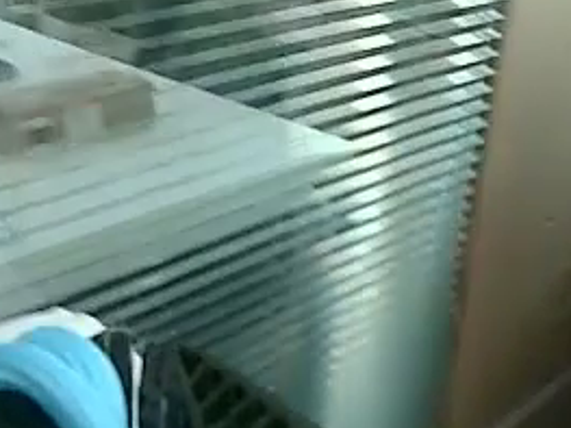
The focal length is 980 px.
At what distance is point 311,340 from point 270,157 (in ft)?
0.814

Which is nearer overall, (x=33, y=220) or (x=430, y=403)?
(x=33, y=220)

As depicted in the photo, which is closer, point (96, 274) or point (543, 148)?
point (96, 274)

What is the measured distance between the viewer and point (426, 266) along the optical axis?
1263 millimetres

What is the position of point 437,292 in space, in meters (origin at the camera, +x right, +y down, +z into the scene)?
(0.197, 0.102, 1.300)

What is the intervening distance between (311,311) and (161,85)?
1.195 ft

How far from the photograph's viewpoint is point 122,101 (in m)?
0.835

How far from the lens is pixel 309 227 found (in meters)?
1.067

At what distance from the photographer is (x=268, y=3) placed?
92.2 cm

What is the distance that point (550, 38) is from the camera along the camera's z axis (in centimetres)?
129.0

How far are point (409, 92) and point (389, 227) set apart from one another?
0.535 ft

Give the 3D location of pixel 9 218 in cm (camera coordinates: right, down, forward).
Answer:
(-22.6, 0.4, 78.7)

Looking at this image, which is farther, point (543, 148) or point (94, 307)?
point (543, 148)

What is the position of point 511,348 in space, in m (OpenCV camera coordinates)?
(0.327, 0.196, 1.465)

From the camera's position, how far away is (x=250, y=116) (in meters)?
0.958

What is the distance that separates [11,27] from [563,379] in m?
1.195

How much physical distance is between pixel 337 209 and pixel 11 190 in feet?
1.388

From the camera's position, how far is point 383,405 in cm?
128.5

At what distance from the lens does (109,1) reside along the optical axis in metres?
0.792

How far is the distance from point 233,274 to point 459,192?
39.7 centimetres

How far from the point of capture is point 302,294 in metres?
1.095
